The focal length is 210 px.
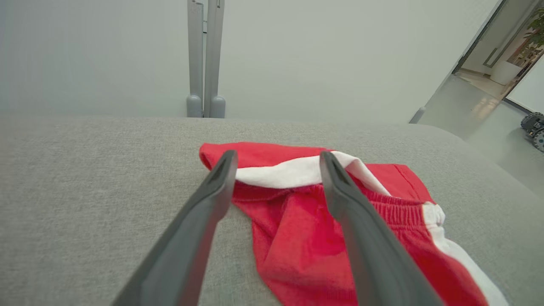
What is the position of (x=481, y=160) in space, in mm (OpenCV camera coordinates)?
(438, 28, 414)

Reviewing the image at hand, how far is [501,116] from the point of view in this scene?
2125 millimetres

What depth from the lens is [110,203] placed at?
0.167 metres

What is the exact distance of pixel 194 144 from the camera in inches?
9.73

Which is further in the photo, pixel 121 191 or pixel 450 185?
pixel 450 185

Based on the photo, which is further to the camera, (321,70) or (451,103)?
(451,103)

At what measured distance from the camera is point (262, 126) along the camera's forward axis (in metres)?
0.317

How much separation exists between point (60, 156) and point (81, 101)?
0.437 m

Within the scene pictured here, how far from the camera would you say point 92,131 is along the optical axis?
9.08 inches

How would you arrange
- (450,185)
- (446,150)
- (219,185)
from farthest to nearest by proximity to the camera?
(446,150) > (450,185) > (219,185)

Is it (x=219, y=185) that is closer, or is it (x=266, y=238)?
(x=219, y=185)

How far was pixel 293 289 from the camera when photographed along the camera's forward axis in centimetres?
13.8

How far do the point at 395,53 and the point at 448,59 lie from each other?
29.3cm

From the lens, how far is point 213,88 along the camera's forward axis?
59.3 cm

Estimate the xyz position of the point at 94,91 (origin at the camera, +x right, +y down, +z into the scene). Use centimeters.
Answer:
(-44.4, -13.9, 50.3)

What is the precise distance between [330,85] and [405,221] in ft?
2.077

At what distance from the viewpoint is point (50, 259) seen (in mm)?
129

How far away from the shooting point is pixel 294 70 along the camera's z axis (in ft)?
2.069

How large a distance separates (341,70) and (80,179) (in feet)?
2.308

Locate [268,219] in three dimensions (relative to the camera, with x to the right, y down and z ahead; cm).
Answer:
(-0.3, 6.1, 17.4)

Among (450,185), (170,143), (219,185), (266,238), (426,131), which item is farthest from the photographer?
(426,131)

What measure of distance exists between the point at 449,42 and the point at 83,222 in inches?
43.26

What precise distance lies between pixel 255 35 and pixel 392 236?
57.0 centimetres
